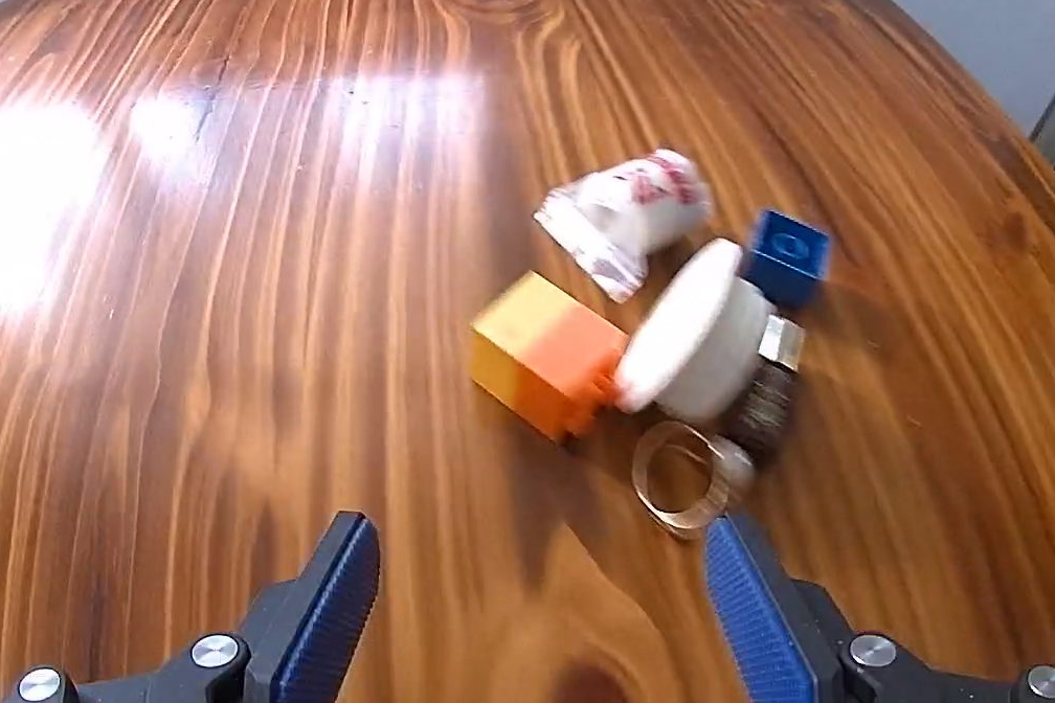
With a horizontal ruler's zero at the left edge of the photo, which has the larger reading, the blue cube at pixel 789,256 or the orange-yellow block at pixel 541,357? The blue cube.
If you scatter-plot the objects' pixel coordinates on matplotlib's default y-up axes without inverting them, which of the white round jar or the white packet at pixel 624,212 is plotted higher? The white round jar.
If a scanner read the photo column by column starting from the right, which would it reach first: the blue cube at pixel 789,256 or the white packet at pixel 624,212? The blue cube.
Measuring sideways from the white round jar, which edge of the frame, right or left, could a ruler reach in the shortest distance? Right.
